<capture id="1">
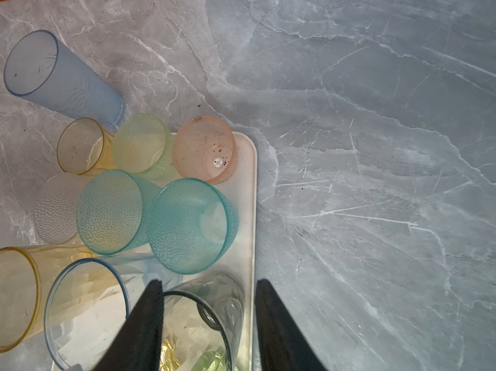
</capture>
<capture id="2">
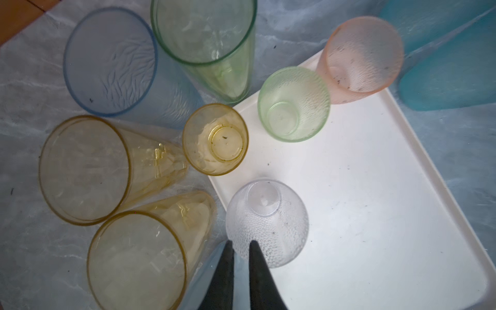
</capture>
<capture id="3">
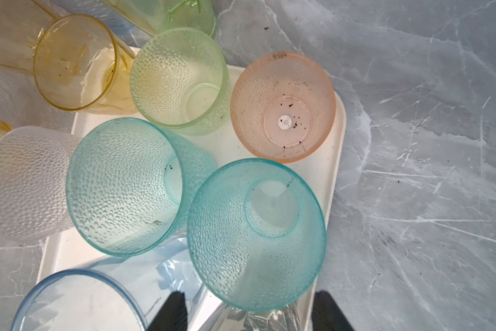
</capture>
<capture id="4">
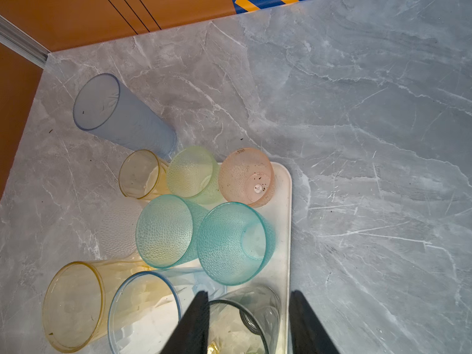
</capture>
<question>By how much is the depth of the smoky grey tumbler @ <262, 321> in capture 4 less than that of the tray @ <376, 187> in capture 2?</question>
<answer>5.7cm.</answer>
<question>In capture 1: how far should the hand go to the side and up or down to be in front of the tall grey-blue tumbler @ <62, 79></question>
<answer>Left by 17.6cm; up by 3.1cm.</answer>
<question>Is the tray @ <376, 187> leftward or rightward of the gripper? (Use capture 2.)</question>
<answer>Right.</answer>
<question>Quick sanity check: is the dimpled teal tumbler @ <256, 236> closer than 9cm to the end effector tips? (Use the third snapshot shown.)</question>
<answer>Yes.</answer>
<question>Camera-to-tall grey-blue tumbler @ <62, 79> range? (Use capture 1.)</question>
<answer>29.2cm.</answer>
